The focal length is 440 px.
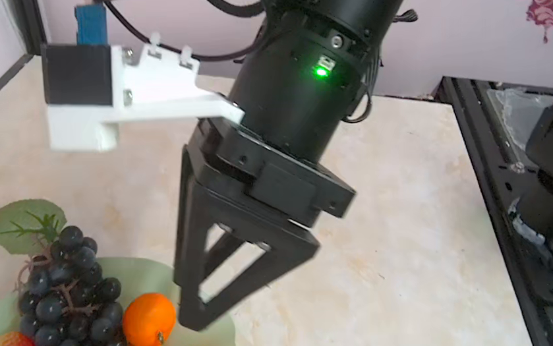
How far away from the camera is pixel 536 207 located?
20.11 inches

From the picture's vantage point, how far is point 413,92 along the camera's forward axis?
0.810m

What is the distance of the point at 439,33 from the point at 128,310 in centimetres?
63.0

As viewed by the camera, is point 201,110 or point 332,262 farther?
point 332,262

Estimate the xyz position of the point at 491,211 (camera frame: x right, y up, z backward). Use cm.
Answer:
(24.8, -4.4, -56.4)

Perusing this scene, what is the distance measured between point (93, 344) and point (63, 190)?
24.5 centimetres

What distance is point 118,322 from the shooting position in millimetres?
334

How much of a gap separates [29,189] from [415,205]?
470mm

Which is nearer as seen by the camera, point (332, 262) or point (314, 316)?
point (314, 316)

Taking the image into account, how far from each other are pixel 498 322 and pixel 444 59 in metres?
0.445

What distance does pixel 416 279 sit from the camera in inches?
18.87

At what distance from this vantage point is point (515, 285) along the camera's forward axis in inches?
19.27

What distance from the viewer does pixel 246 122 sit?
0.683 ft

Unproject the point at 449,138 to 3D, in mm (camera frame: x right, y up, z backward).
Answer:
(237, 45, -667)

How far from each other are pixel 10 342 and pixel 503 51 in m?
0.771

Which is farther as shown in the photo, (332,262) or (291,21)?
(332,262)

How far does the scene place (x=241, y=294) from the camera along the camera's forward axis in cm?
22.2

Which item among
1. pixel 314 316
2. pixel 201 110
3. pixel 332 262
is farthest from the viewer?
pixel 332 262

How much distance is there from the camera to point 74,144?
19.3 centimetres

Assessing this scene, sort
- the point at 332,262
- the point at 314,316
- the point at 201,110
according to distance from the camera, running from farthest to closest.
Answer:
the point at 332,262, the point at 314,316, the point at 201,110

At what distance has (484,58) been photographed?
0.765m

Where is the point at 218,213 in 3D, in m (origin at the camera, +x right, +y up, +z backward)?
(-0.027, -0.017, -0.195)

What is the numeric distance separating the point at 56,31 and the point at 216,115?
0.734 meters
